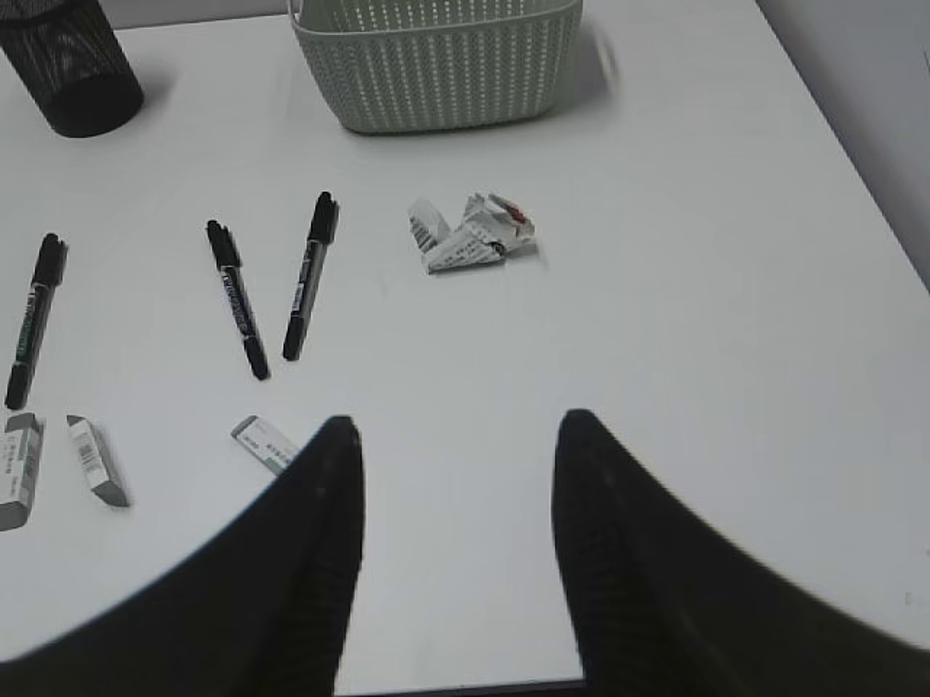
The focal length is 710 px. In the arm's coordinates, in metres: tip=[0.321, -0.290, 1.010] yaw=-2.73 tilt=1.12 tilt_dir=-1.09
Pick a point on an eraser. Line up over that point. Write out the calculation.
Eraser: at (265, 443)
Going straight down, the gripper lands: below the picture
Gap right in the picture ≈ -0.125 m
Gap up in the picture ≈ 0.130 m
Picture right, in the arm's axes = (cos(yaw), sin(yaw)) = (cos(-2.73), sin(-2.73)) = (-0.916, -0.400)
Picture up, in the arm's axes = (-sin(yaw), cos(yaw)) = (0.400, -0.916)
Move = gap right × picture right + gap up × picture up = -0.125 × (-0.916, -0.400) + 0.130 × (0.400, -0.916) = (0.167, -0.069) m
Target = tip + move = (0.321, -0.290) + (0.167, -0.069) = (0.488, -0.359) m
Length of the move = √(0.167² + (-0.069)²) = 0.181 m
Lined up before the move (within 0.02 m)? 0.181 ≥ 0.02, so no
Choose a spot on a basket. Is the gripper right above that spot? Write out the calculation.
Basket: at (438, 66)
Going straight down, the gripper lands: below the picture
Gap right in the picture ≈ -0.028 m
Gap up in the picture ≈ 0.378 m
Picture right, in the arm's axes = (cos(yaw), sin(yaw)) = (cos(-2.73), sin(-2.73)) = (-0.916, -0.400)
Picture up, in the arm's axes = (-sin(yaw), cos(yaw)) = (0.400, -0.916)
Move = gap right × picture right + gap up × picture up = -0.028 × (-0.916, -0.400) + 0.378 × (0.400, -0.916) = (0.177, -0.335) m
Target = tip + move = (0.321, -0.290) + (0.177, -0.335) = (0.498, -0.625) m
Length of the move = √(0.177² + (-0.335)²) = 0.379 m
Lined up (within 0.02 m)? 0.379 ≥ 0.02, so no
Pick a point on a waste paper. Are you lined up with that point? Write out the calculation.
Waste paper: at (472, 234)
Going straight down, the gripper lands: below the picture
Gap right in the picture ≈ -0.013 m
Gap up in the picture ≈ 0.263 m
Picture right, in the arm's axes = (cos(yaw), sin(yaw)) = (cos(-2.73), sin(-2.73)) = (-0.916, -0.400)
Picture up, in the arm's axes = (-sin(yaw), cos(yaw)) = (0.400, -0.916)
Move = gap right × picture right + gap up × picture up = -0.013 × (-0.916, -0.400) + 0.263 × (0.400, -0.916) = (0.117, -0.236) m
Target = tip + move = (0.321, -0.290) + (0.117, -0.236) = (0.438, -0.526) m
Length of the move = √(0.117² + (-0.236)²) = 0.263 m
Lined up (within 0.02 m)? 0.263 ≥ 0.02, so no
